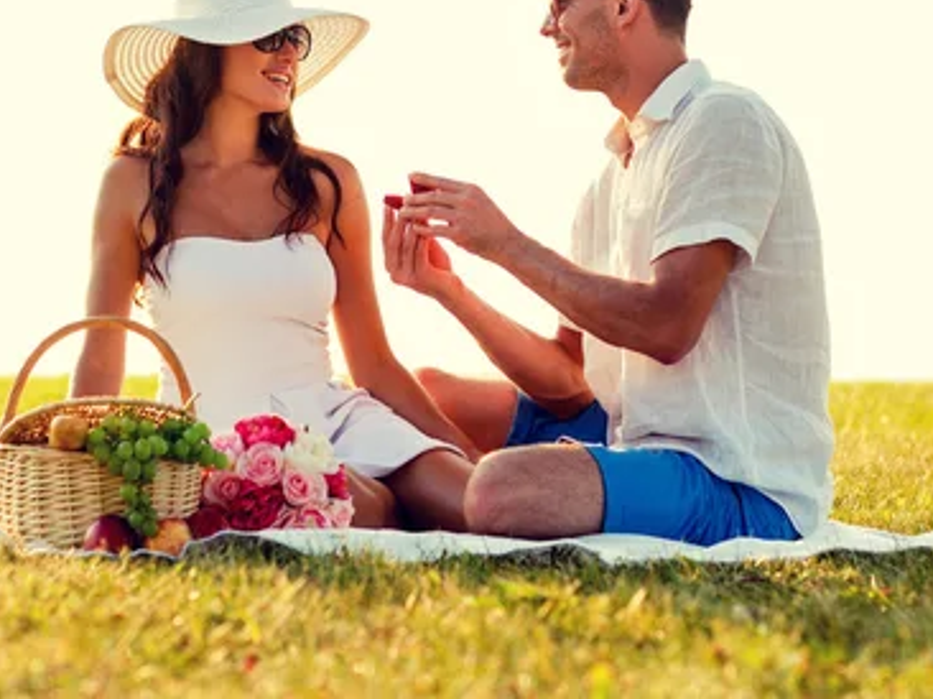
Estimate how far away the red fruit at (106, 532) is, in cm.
587.5
